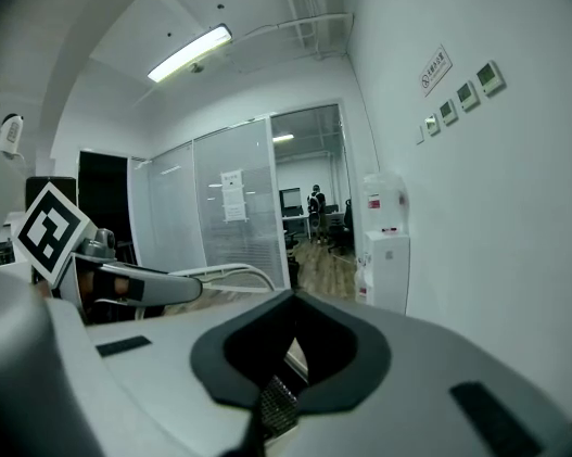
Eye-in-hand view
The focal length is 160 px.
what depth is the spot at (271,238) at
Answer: 2.04 meters
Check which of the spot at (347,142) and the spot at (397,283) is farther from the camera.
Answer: the spot at (347,142)
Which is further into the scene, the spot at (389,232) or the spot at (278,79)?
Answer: the spot at (278,79)
